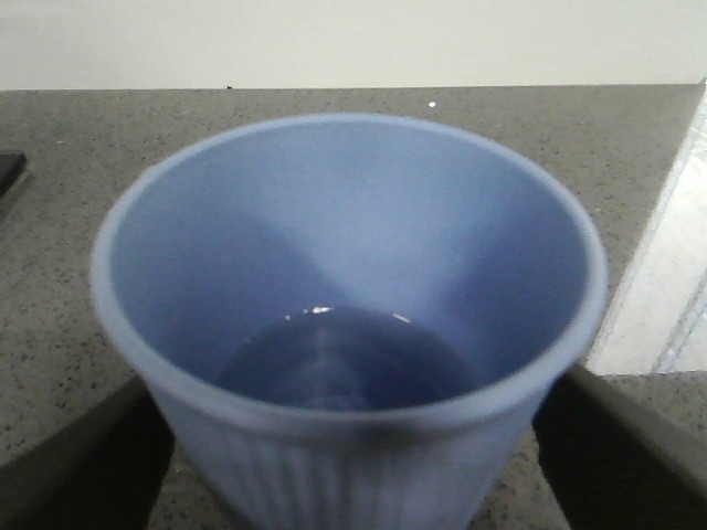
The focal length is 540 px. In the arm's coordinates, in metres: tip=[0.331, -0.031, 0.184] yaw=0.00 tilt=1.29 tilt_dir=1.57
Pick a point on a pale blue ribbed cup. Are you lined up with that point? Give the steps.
Pale blue ribbed cup: pixel (413, 218)
Spot straight below the gripper: (361, 422)
Offset right in the image: about 0.012 m
Offset up in the image: about 0.030 m
Image right, in the arm's axes = (cos(yaw), sin(yaw)) = (cos(0.00), sin(0.00)) = (1.000, 0.000)
Image up, in the arm's axes = (-sin(yaw), cos(yaw)) = (0.000, 1.000)
Move = offset right * image right + offset up * image up = 0.012 * (1.000, 0.000) + 0.030 * (0.000, 1.000) = (0.012, 0.030) m
Target = tip + move = (0.331, -0.031) + (0.012, 0.030) = (0.343, -0.001) m
Length of the move = sqrt(0.012^2 + 0.030^2) = 0.032 m
Lined up (within 0.02 m)? 0.032 >= 0.02, so no
